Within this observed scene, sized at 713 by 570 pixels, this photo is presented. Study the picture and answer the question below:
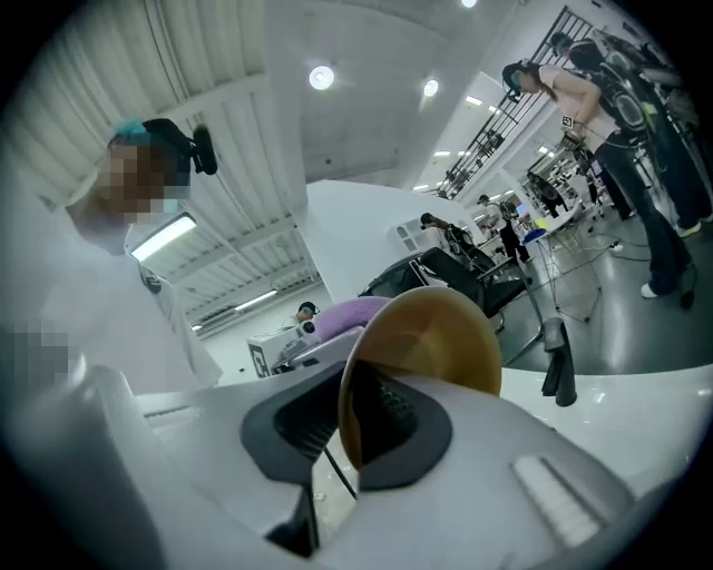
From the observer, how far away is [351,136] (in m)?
4.24

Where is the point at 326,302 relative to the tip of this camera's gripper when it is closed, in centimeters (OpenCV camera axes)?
(-80.9, 68.3, 530.1)

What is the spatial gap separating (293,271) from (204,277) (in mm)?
1978

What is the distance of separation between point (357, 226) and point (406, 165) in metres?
5.57

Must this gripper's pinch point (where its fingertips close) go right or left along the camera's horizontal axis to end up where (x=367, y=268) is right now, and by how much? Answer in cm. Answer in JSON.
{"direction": "right", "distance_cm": 25.0}

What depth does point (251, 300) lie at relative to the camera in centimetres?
424.6

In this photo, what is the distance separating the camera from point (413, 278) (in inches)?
56.64

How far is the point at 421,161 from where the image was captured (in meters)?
5.90

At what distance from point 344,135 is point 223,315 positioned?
21.458 ft

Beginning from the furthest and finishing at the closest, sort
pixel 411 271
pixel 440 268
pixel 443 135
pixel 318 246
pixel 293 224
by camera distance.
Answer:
1. pixel 443 135
2. pixel 293 224
3. pixel 318 246
4. pixel 411 271
5. pixel 440 268

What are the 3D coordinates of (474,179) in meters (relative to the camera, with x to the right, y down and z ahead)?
(3.782, -3.102, 4.110)

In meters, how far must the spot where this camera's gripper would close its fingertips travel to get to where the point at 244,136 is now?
1.98

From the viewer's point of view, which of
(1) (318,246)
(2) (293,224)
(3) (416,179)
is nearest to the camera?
(1) (318,246)

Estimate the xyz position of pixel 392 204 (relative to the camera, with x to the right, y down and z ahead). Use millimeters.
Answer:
(832, -1547, 3241)

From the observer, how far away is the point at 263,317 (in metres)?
5.08

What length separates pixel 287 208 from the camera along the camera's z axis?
2.33 metres

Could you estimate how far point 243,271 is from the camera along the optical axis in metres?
3.20

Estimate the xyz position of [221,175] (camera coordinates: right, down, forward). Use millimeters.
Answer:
(-1353, -1081, 1316)

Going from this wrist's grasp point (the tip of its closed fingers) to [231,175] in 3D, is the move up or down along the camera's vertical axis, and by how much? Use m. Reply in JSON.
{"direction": "up", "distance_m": 1.168}

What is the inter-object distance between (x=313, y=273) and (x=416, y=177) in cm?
609.9

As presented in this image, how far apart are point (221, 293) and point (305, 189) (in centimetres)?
338.6

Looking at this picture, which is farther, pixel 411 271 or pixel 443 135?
pixel 443 135

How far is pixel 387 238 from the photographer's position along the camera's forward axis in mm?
2960

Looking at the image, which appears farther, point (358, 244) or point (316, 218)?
point (358, 244)

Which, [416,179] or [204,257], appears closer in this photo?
[204,257]

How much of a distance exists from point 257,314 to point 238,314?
60.8 cm

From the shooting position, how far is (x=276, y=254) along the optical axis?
3.29 metres
